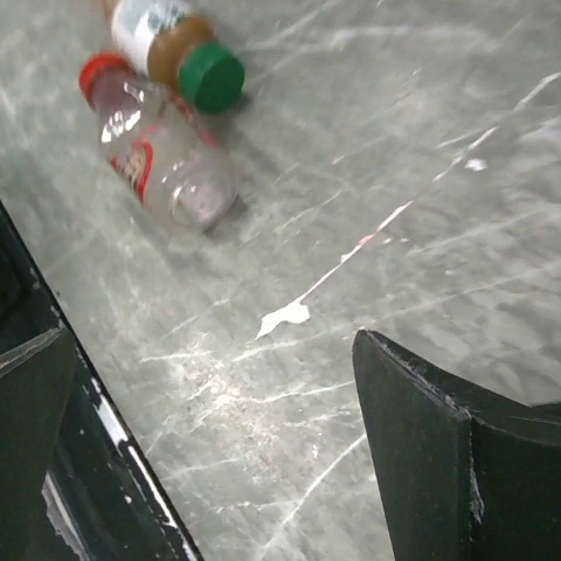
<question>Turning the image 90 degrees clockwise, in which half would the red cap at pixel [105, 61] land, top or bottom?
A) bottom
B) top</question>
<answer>B)</answer>
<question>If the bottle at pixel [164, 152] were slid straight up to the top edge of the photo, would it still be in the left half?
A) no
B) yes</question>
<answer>B)</answer>
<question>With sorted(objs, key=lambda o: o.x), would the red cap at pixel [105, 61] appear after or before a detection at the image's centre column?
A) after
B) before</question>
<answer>B)</answer>
